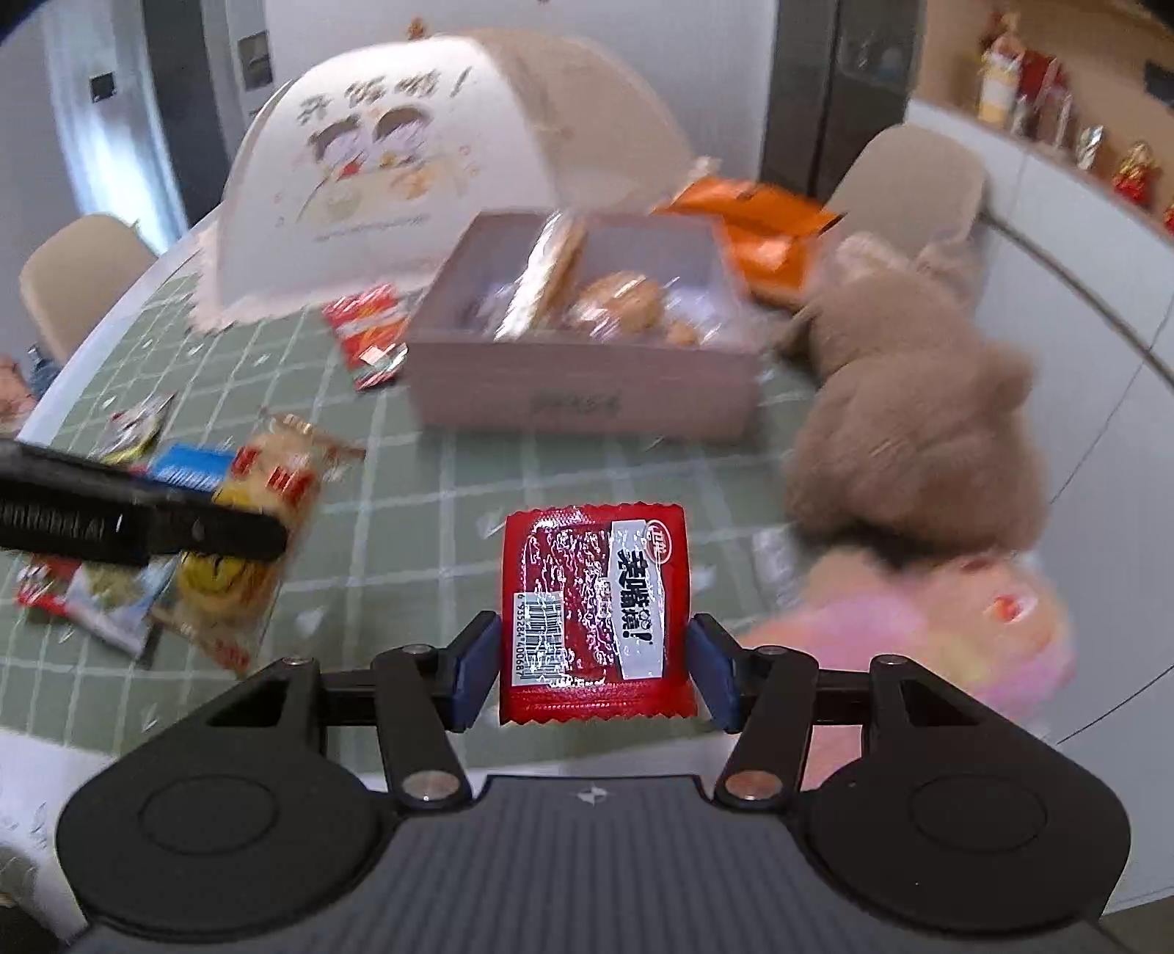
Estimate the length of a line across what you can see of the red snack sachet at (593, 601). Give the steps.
Physical span ≈ 5.1 cm
Opposite edges: (589, 504), (598, 718)
Apparent span = √((598 - 589)² + (718 - 504)²) = 214 px
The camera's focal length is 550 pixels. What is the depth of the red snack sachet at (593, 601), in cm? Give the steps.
Depth = focal length × physical span / apparent span = 550 × 5.1 / 214 = 13.1 cm
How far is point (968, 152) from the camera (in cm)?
79.0
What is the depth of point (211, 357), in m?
0.395
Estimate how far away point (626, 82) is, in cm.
57.5
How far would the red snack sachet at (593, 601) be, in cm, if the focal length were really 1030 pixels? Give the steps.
Depth = focal length × physical span / apparent span = 1030 × 5.1 / 214 = 24.5 cm
